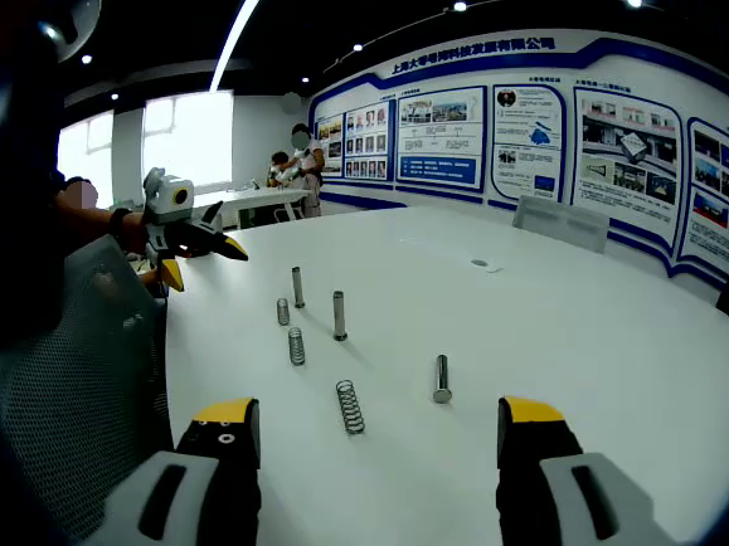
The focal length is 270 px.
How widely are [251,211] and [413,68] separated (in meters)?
2.49

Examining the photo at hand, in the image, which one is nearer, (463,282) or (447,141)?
(463,282)

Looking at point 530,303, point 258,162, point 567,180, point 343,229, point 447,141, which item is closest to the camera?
point 530,303

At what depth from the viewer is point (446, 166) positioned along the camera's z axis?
2.42 meters

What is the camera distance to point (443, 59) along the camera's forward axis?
199.9 cm

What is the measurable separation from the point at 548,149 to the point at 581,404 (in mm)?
2154

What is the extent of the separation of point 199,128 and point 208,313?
442.1 centimetres

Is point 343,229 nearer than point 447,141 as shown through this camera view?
Yes

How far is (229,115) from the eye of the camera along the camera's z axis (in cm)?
340.6

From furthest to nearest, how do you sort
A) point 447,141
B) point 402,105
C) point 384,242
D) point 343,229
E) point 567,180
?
point 402,105, point 447,141, point 567,180, point 343,229, point 384,242

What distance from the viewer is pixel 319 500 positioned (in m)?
0.13

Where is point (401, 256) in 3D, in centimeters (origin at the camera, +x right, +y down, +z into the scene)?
(8.1, -3.8, 58.8)

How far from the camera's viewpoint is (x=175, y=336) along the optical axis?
0.931 feet

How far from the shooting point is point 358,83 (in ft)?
10.12

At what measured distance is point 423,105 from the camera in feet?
7.85

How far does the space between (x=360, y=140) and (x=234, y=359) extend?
11.930 ft

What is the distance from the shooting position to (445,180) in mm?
2480

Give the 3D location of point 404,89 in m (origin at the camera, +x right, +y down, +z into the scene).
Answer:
(0.433, -2.127, 2.522)

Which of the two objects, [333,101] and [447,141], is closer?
[447,141]

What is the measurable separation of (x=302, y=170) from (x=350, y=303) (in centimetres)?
256.4

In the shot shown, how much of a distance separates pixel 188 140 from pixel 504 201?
14.578 feet

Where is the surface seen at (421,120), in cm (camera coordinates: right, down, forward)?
(58.9, -165.7, 248.2)

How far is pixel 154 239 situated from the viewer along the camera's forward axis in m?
0.26
